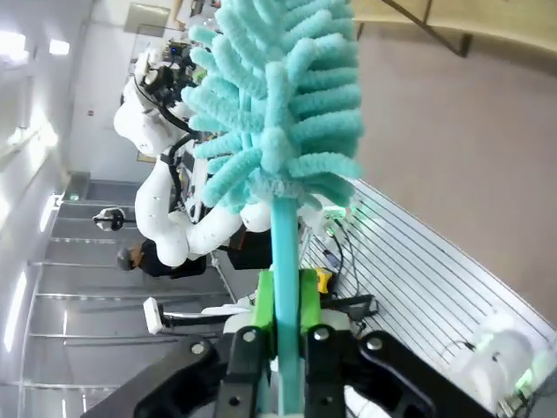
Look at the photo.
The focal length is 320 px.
Guess how far the spot at (x=51, y=284) is from the lens. In inches, please.
=> About 117.6 inches
need distance the spot at (x=489, y=376) to the teal chenille duster seen at (x=278, y=94)
In inches, please.
=> About 23.4 inches
Give me the depth of the teal chenille duster seen at (x=278, y=94). In inches, please.
=> About 3.9 inches
